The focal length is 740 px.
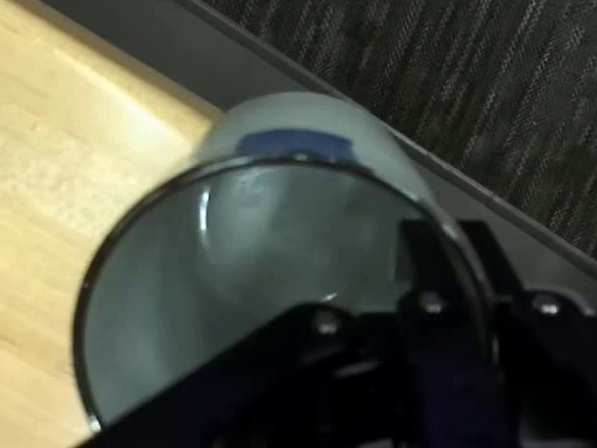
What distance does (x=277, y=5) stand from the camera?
1.193 m

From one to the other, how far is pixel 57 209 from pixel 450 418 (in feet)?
0.592

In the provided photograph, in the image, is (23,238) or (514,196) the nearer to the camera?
(23,238)

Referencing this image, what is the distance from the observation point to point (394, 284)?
0.666ft

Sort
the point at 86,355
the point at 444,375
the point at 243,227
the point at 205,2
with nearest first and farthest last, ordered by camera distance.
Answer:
the point at 444,375
the point at 86,355
the point at 243,227
the point at 205,2

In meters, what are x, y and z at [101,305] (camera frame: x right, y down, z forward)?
(-0.045, 0.019, 0.170)

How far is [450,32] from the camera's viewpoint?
3.925ft

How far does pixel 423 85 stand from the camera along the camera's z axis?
1221 millimetres

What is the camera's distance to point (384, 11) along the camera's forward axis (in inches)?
46.81

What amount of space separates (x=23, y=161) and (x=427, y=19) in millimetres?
1049

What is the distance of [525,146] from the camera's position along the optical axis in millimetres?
1246

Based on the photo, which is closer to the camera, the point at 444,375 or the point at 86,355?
the point at 444,375

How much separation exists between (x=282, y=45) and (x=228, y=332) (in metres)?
1.040

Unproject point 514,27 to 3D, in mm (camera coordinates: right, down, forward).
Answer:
(355, -324, 1192)

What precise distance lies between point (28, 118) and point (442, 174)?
1084 millimetres

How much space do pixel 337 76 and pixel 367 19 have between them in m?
0.105

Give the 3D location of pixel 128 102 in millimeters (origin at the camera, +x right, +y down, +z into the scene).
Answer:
(-53, -38, 232)

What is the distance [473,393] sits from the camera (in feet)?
0.315

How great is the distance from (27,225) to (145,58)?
40.89 inches

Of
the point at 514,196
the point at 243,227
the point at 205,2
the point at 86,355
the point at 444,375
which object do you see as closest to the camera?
the point at 444,375

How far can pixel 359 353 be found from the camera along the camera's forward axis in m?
0.119

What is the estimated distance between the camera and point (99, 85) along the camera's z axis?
23.1cm
